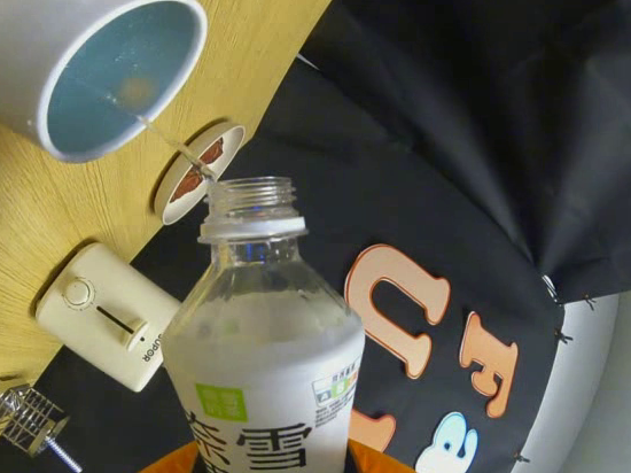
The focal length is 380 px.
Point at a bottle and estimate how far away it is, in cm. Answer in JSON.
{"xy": [262, 338], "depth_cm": 8.5}
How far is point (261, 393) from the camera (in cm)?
8.4
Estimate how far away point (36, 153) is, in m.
0.18
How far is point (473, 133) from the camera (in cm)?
80.6
